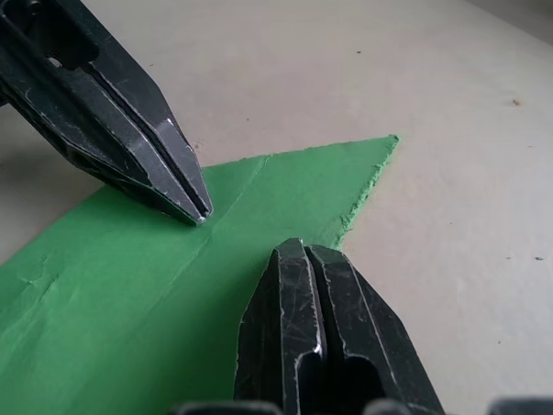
Along the camera's viewing axis, how much farther is pixel (416, 100) than pixel (373, 319) in millimetres? Tell me briefly.
Answer:
78 millimetres behind.
Using depth, how far is pixel (370, 272) from pixel (416, 100) in millimetres? Answer in a sentence.
Answer:
That's roughly 80 millimetres.
At what distance from the camera does pixel (433, 68) appear in millimetres? Answer in a sentence.
Answer:
That's 157 millimetres.
Any idea how far pixel (373, 319) is from pixel (433, 68) in millimetres? Answer in a sentence.
Answer:
The distance is about 133 millimetres.
distance pixel (411, 268) and pixel (106, 373)
In millimetres, please. Tell me briefly.
Answer:
Estimated: 85 millimetres.
Say whether pixel (411, 268) is located less than 140 millimetres from the camera that shot this. (yes/no)
Answer:
yes
